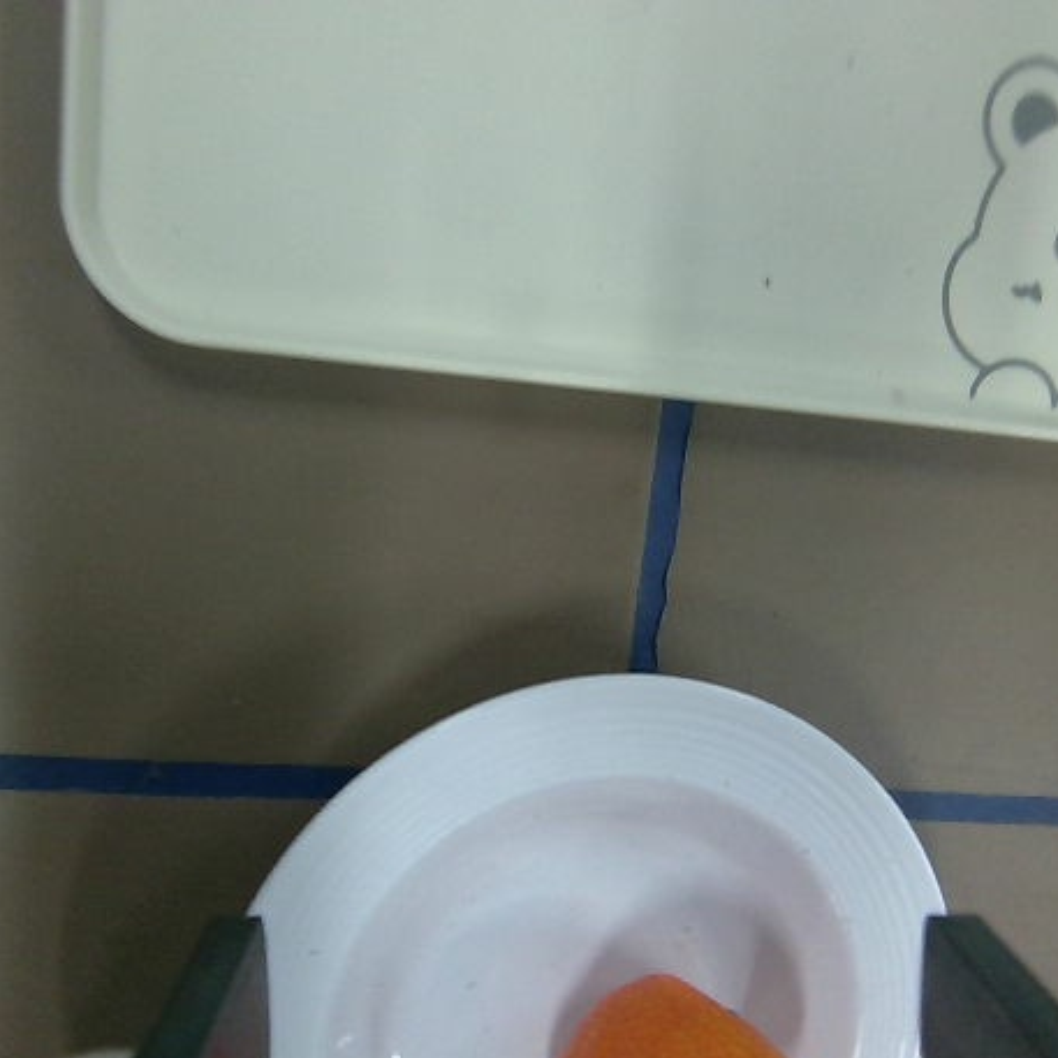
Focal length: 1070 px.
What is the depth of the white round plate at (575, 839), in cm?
33.5
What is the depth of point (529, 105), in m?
0.32
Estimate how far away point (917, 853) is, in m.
0.34
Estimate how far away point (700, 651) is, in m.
0.35
